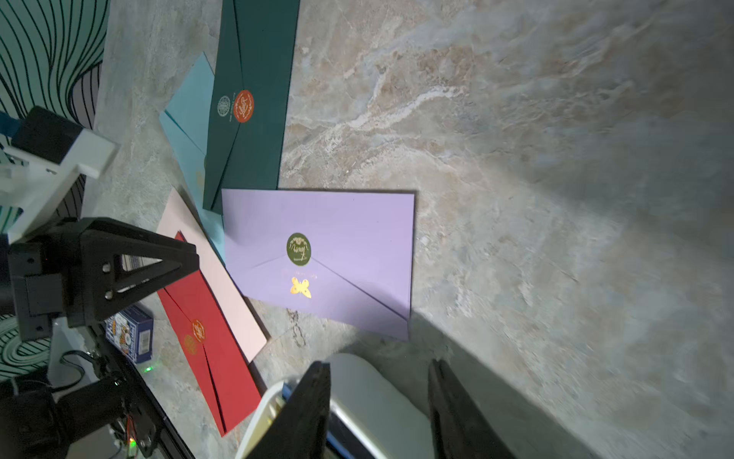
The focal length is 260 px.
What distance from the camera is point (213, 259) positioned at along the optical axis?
296 mm

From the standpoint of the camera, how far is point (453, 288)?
0.612 ft

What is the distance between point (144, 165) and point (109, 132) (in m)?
0.115

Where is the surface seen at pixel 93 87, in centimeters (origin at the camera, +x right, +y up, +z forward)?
(-47.8, 22.1, 43.8)

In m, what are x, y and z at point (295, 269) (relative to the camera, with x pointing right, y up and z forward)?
(-0.075, -0.038, 0.246)

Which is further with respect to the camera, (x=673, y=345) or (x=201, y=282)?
(x=201, y=282)

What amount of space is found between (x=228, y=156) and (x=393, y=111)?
18.9 centimetres

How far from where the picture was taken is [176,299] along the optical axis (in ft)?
1.115

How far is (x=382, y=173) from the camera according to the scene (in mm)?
201

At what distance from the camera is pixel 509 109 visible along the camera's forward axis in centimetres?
16.2

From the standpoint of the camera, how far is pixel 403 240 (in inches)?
7.81

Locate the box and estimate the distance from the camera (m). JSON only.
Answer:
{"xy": [374, 394], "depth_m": 0.182}

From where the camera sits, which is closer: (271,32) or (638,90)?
(638,90)

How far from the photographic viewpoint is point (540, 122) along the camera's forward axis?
0.511 ft

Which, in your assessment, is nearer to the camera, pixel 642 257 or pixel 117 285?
pixel 642 257

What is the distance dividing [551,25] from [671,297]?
6.12 inches

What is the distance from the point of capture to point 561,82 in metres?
0.150

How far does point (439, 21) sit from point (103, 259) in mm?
297
